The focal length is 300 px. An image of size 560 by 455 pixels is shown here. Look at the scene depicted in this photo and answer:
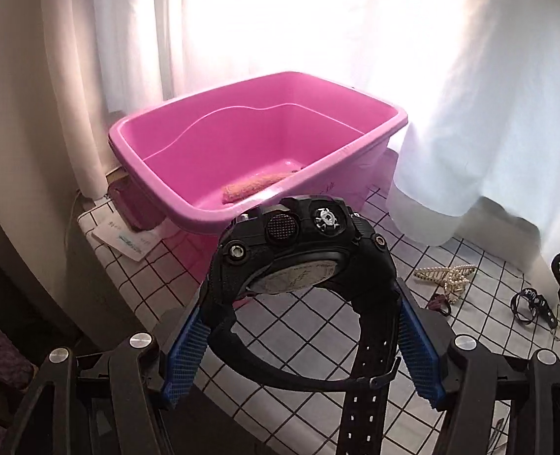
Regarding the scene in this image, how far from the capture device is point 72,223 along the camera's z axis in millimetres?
553

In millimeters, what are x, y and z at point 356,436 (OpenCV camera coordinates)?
(25, 74, 85)

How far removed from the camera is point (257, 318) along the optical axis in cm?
36.6

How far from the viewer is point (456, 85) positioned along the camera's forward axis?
0.293 meters

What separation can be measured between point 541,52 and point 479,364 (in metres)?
0.448

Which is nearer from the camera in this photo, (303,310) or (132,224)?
(303,310)

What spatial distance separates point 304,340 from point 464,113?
0.346 meters

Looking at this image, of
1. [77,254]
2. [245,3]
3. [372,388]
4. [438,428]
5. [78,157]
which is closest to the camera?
[372,388]

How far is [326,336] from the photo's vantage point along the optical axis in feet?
1.151

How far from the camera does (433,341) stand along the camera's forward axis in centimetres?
7.5

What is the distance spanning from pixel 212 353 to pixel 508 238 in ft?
1.619

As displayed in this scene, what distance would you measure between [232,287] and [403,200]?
1.395ft

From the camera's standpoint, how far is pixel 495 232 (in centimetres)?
42.4

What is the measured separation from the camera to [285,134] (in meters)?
0.565

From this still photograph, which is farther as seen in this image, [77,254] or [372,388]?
[77,254]

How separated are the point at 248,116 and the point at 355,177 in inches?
8.91

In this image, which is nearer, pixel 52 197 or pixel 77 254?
pixel 52 197

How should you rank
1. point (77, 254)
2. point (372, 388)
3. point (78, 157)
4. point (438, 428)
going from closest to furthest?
1. point (372, 388)
2. point (438, 428)
3. point (78, 157)
4. point (77, 254)

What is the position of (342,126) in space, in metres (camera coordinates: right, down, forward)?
(0.104, -0.170, 0.479)

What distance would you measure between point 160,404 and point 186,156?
422 millimetres

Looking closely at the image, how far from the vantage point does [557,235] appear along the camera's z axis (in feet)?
1.009

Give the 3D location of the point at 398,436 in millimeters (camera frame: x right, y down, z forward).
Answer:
(124, 235, 256)

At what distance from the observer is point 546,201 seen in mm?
335
